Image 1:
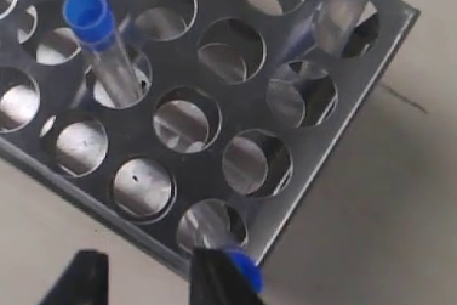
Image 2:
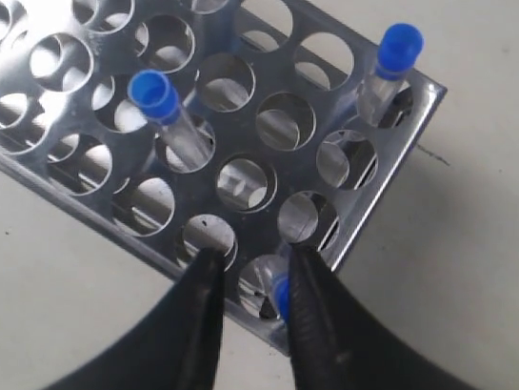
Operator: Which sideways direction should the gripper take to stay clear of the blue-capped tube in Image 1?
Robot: right
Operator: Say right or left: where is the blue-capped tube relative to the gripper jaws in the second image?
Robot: right
